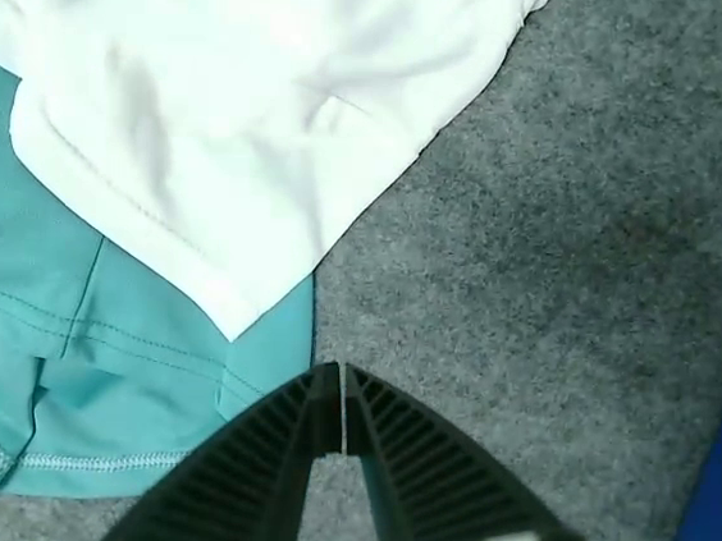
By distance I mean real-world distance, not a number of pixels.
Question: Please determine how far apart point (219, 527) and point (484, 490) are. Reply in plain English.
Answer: The real-world distance between point (219, 527) and point (484, 490) is approximately 4.0 cm.

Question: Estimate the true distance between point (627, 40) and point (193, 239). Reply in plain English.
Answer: The distance of point (627, 40) from point (193, 239) is about 17.6 cm.

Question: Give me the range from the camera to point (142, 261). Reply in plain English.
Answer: Along the camera's viewing axis, point (142, 261) is 21.1 cm out.

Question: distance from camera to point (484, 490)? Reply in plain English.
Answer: The camera sees point (484, 490) at a depth of 8.9 cm.

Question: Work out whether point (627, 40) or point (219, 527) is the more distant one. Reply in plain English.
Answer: Between point (627, 40) and point (219, 527), the one lying at greater depth is point (627, 40).

